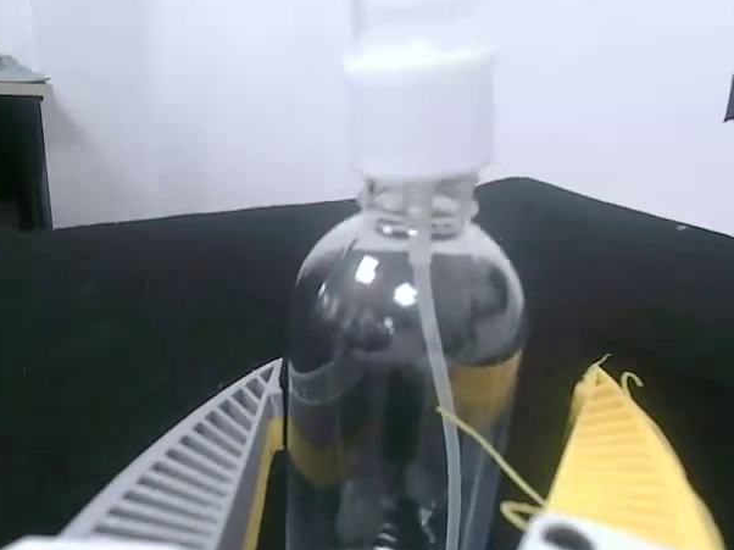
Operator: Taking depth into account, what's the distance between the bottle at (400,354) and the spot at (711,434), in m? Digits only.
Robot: 0.201
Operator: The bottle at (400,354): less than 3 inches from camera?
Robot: no
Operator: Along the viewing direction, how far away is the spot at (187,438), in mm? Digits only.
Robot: 98
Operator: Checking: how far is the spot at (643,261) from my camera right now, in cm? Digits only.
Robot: 44.8
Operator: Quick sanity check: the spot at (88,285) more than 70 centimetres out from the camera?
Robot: no
